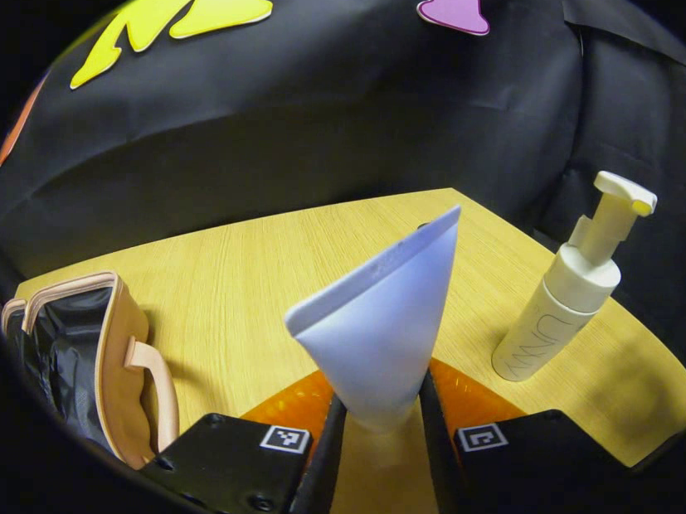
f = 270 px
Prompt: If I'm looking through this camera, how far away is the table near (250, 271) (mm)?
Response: 300 mm

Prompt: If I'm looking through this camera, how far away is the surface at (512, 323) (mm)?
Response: 216 mm

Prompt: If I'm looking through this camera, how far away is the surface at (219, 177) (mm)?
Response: 327 mm

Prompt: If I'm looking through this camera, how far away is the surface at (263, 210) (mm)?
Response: 390 mm

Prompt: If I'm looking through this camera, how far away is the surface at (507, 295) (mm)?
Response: 246 mm

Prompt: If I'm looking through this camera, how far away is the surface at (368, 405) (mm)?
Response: 95 mm

